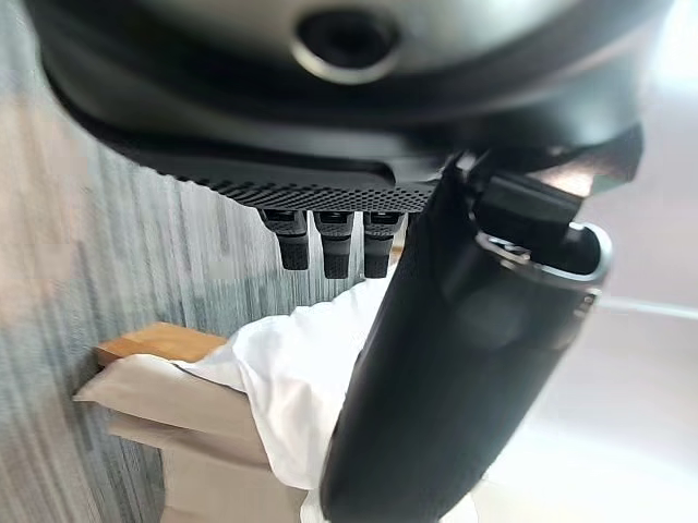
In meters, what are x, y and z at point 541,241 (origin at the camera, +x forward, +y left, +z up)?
(0.074, -0.040, 0.007)

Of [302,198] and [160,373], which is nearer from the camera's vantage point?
[302,198]

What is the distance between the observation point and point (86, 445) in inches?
27.54

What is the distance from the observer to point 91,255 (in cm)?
67.0

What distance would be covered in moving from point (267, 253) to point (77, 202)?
56.8 centimetres

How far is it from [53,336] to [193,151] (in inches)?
31.63

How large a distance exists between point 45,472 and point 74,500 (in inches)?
4.19

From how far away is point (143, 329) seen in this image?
0.773 meters

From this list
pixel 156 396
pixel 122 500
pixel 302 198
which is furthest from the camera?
pixel 122 500

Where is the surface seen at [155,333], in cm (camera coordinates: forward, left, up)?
(74.4, 47.0, -13.4)

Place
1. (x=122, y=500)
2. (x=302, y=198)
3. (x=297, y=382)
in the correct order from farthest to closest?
(x=122, y=500)
(x=297, y=382)
(x=302, y=198)

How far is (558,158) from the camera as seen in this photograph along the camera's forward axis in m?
0.063

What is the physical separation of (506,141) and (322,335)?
55.2cm

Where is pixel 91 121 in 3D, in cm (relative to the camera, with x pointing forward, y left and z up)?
(6.0, 5.0, 2.8)

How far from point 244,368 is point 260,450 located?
14.9 centimetres

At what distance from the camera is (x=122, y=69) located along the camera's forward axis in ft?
0.170

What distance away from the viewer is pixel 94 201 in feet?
2.172

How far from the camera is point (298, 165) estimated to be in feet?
0.217

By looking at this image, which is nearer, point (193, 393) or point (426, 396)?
point (426, 396)

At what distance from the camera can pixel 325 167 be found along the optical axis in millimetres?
66

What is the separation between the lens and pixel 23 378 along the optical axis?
23.18 inches

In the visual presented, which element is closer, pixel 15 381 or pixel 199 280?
pixel 15 381

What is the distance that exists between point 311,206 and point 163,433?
2.465 feet
